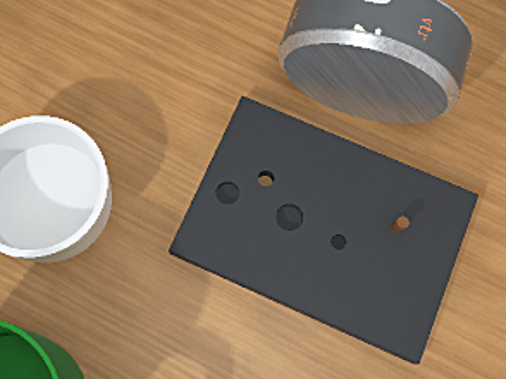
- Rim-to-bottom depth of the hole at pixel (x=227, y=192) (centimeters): 0.5 cm
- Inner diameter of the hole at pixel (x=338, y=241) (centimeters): 0.7 cm
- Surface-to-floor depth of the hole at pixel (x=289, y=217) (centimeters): 0.5 cm
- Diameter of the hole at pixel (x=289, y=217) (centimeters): 1.3 cm
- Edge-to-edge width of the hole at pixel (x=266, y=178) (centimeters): 0.8 cm
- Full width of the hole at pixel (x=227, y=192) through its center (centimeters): 1.1 cm
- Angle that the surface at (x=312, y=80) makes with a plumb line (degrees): 0 degrees
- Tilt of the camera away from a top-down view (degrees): 14 degrees
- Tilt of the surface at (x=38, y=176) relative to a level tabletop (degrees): 0 degrees
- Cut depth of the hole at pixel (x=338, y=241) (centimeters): 0.6 cm
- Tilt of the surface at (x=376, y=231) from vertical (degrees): 90 degrees
